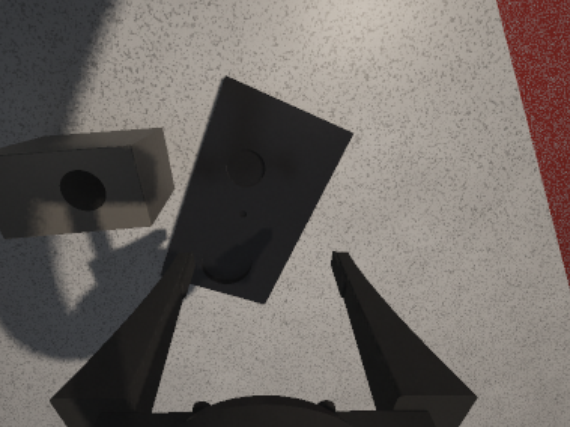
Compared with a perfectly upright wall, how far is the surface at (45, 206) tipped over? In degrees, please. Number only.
90
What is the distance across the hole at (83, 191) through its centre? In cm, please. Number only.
2.4
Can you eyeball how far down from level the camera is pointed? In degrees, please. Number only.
65
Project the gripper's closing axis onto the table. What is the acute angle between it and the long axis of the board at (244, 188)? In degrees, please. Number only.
67
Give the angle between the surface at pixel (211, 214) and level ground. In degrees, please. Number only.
0
